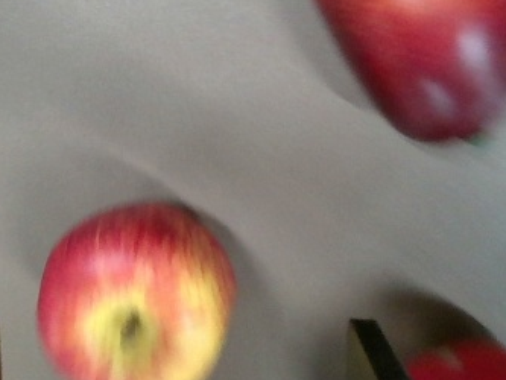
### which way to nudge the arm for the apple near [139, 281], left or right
left

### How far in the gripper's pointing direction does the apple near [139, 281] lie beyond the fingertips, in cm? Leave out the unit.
4

